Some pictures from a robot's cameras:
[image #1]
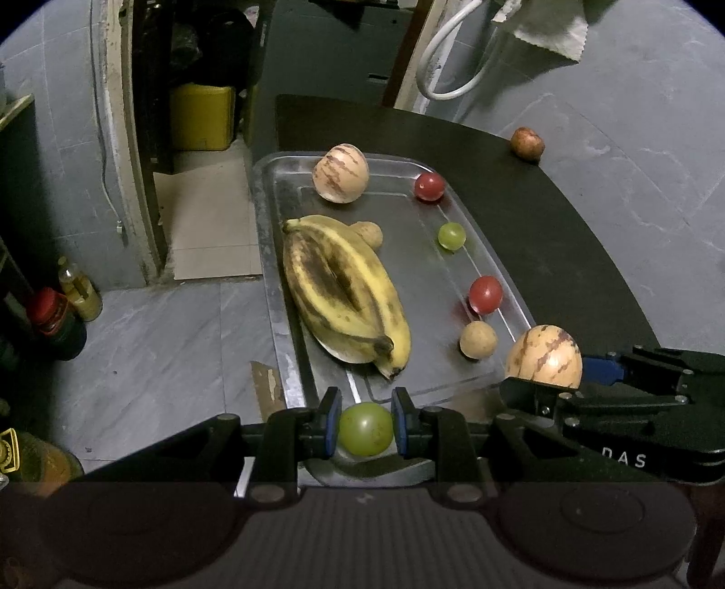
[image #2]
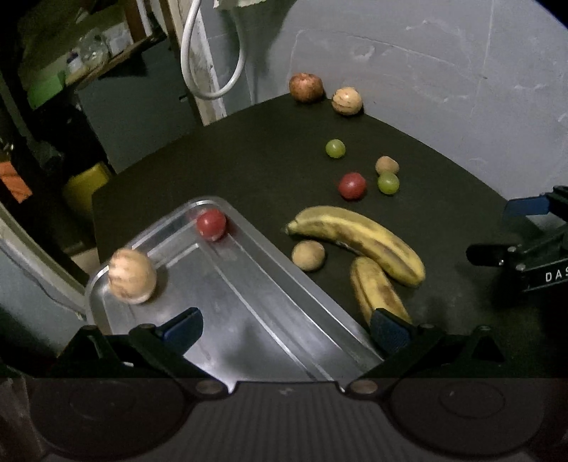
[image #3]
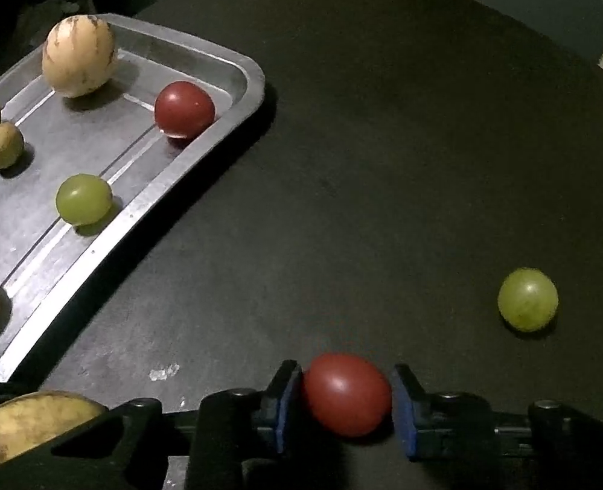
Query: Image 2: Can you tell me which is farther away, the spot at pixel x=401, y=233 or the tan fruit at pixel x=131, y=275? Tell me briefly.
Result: The spot at pixel x=401, y=233 is further.
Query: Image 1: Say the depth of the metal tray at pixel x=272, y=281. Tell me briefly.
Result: The depth is 21.4 cm.
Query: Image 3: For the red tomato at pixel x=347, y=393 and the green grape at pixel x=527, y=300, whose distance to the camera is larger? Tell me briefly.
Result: Looks like the green grape.
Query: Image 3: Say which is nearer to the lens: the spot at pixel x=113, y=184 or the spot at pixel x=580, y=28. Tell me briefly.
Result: The spot at pixel x=113, y=184.
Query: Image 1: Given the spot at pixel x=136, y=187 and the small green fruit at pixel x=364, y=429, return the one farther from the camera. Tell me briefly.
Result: Looks like the spot at pixel x=136, y=187.
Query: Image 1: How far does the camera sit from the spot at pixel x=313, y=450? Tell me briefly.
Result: It's roughly 10.3 cm from the lens.
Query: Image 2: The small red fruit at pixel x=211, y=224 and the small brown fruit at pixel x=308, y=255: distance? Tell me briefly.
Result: roughly 10.5 cm
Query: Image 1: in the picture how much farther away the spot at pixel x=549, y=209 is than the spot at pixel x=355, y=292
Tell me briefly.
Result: Depth difference is 22.8 cm.
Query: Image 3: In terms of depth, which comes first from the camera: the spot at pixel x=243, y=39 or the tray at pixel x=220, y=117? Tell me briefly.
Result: Closer: the tray at pixel x=220, y=117
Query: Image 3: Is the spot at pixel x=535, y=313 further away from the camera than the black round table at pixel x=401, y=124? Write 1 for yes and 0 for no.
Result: 0
